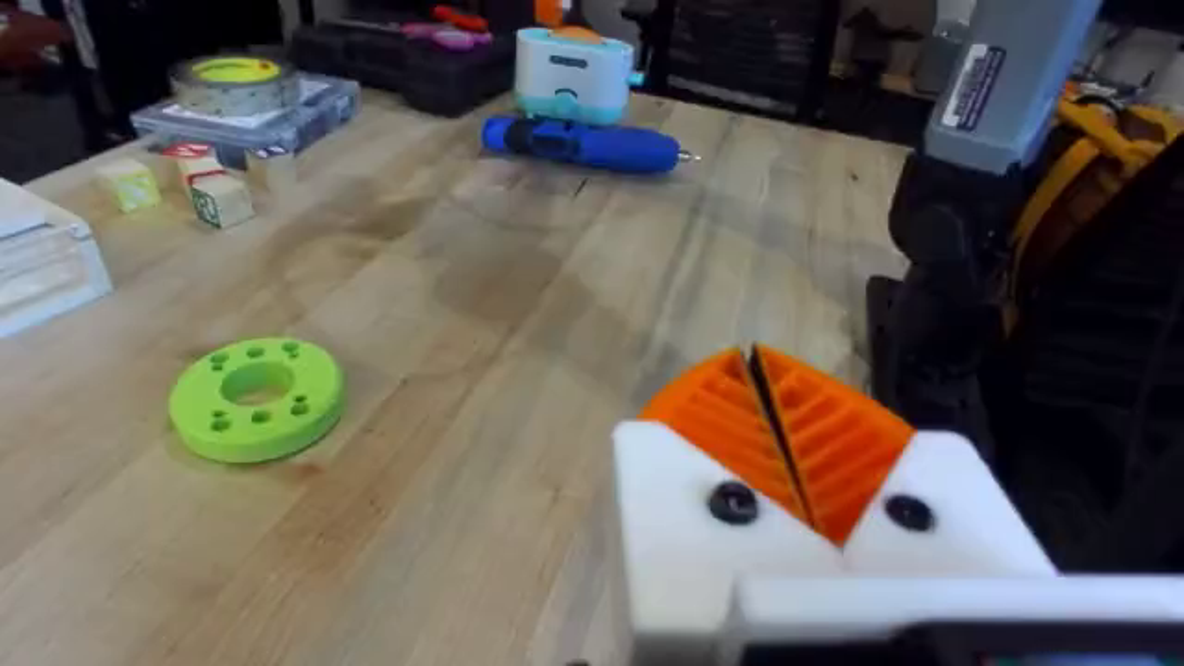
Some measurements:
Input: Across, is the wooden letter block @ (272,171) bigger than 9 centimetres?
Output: no
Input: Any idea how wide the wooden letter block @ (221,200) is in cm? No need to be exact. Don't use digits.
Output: four centimetres
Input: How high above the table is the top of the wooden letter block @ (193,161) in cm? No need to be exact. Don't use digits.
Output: three centimetres
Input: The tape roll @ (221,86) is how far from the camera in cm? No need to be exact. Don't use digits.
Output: sixty-two centimetres
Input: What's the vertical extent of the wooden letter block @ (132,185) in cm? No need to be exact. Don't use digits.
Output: three centimetres
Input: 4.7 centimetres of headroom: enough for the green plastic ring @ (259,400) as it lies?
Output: yes
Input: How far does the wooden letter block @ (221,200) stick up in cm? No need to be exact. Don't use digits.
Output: three centimetres
